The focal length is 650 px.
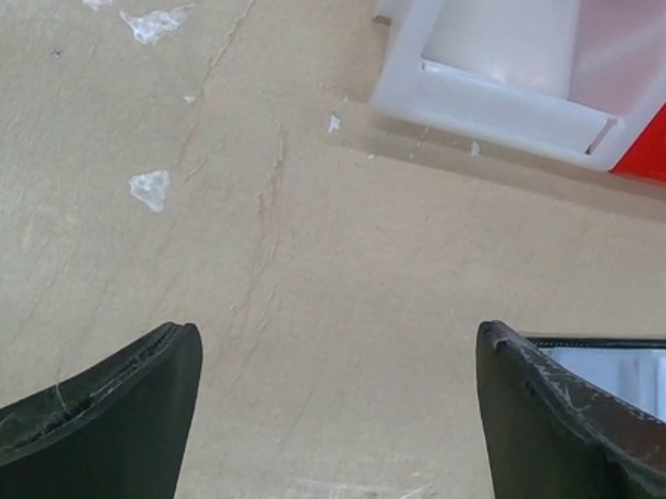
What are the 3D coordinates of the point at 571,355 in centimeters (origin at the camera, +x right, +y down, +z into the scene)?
(11.6, 5.2, 31.3)

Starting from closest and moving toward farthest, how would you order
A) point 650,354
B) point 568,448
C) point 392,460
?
point 568,448 < point 392,460 < point 650,354

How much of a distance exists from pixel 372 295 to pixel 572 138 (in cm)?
11.4

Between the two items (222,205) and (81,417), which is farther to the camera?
(222,205)

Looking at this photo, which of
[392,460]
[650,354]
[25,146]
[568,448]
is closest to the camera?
[568,448]

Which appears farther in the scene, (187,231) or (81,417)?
(187,231)

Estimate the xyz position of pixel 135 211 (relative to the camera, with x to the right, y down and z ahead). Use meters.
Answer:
(-0.081, -0.016, 0.273)

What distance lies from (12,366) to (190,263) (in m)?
0.078

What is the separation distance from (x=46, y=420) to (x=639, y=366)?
1.000 ft

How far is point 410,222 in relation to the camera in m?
0.303

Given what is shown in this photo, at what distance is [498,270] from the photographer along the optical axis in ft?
1.027

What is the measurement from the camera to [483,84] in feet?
0.864

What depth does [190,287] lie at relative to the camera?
278 millimetres

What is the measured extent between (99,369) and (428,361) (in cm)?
21.2

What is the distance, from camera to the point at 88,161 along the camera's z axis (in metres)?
0.269

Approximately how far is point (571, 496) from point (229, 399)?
0.215 m

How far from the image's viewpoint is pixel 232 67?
284 mm

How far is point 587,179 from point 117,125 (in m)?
0.227

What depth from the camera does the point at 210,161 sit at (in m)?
0.281

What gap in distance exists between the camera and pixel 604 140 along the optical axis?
0.929ft

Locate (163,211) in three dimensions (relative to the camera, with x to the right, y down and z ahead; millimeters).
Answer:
(-71, -16, 276)

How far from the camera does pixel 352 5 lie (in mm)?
298

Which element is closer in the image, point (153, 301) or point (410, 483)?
point (153, 301)
